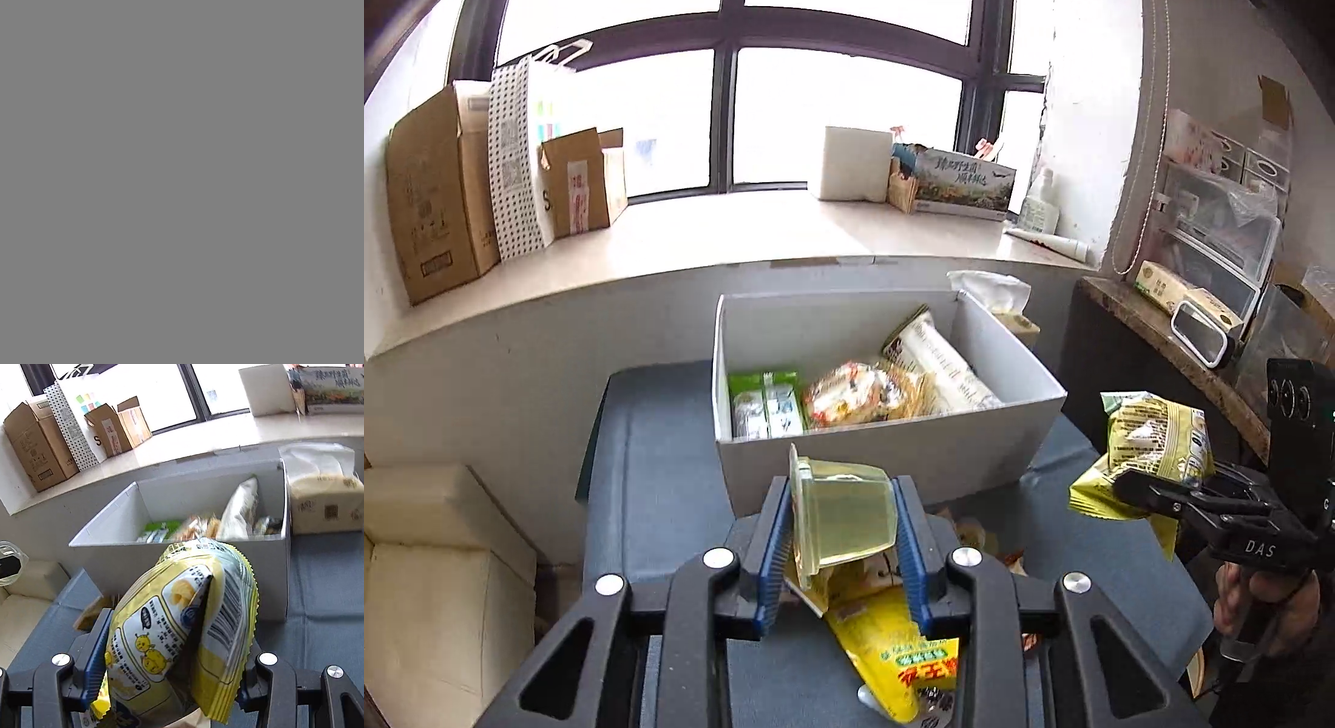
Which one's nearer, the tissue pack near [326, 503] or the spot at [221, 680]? The spot at [221, 680].
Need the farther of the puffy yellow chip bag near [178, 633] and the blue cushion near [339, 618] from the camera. The blue cushion.
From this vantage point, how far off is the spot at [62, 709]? ~4.8cm.
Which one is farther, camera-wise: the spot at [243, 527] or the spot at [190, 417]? The spot at [190, 417].
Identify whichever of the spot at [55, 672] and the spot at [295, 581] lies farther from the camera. The spot at [295, 581].
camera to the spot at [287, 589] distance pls ~22.0cm.
